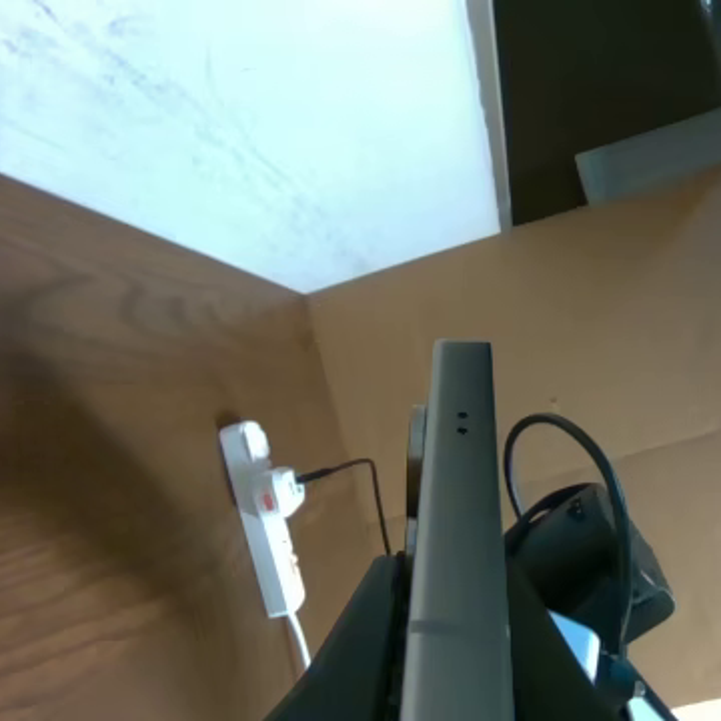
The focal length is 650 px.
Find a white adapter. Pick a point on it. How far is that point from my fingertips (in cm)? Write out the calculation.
Where the fingertips would meet: at (447, 591), depth ≈ 9.5 cm
White adapter: at (269, 491), depth ≈ 66.6 cm
Forward = object depth - fingertip depth = 66.6 - 9.5 = 57.1 cm
Right of the fingertips ≈ -18.9 cm
Down from the fingertips ≈ 10.0 cm
Straight-line distance = √(forward² + right² + down²) = √(57.1² + (-18.9)² + 10.0²) = 61.0 cm
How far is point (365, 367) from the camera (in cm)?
111.9
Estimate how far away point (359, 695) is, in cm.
6.0
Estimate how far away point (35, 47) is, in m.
0.35
